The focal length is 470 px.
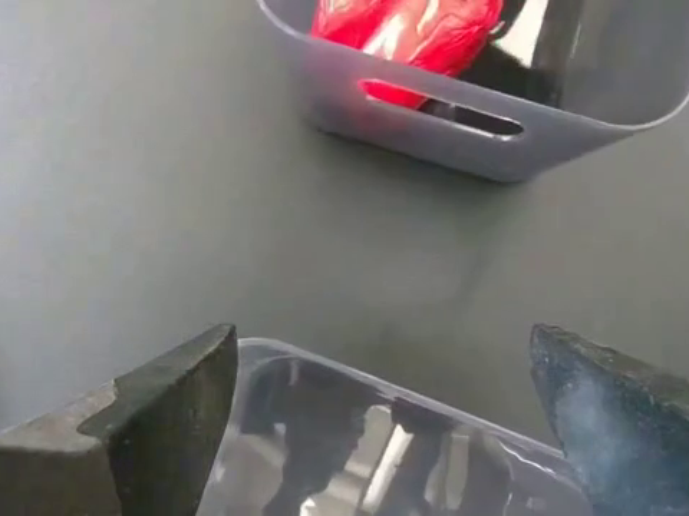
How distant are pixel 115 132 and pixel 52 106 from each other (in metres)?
0.032

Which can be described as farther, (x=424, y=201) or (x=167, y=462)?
(x=424, y=201)

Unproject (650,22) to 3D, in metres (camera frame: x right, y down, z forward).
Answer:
(0.121, -0.093, 0.183)

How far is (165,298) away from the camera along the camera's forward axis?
20.3 centimetres

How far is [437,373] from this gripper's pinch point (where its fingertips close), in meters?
0.099

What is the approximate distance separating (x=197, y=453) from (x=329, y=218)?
5.46 inches

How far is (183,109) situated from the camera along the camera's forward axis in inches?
8.55

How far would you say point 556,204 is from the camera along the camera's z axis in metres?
0.214

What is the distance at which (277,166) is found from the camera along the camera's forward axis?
8.40 inches

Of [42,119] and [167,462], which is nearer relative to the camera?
[167,462]

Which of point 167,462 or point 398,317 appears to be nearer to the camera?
point 167,462

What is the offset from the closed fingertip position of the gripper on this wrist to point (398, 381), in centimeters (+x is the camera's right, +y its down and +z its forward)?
(1.3, 3.3, 8.9)

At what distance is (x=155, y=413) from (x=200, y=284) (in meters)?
0.141

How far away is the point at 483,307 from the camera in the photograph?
0.672 feet

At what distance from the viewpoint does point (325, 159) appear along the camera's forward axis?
213mm

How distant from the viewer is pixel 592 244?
212 millimetres

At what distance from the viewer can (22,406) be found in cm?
19.5

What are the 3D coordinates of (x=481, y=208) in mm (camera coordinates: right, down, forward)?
(62, -22, 212)

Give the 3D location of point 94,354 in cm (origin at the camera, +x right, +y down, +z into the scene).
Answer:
(-10.8, 4.2, 19.9)

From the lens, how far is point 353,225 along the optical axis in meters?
0.209

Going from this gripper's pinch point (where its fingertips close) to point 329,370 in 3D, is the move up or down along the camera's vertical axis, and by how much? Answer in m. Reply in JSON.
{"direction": "down", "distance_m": 0.028}

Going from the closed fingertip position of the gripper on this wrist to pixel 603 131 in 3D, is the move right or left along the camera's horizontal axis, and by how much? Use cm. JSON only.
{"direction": "right", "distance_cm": 6.9}

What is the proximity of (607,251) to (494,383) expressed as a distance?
0.081 metres

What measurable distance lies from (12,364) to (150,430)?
0.176 metres

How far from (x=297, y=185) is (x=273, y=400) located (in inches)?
3.75
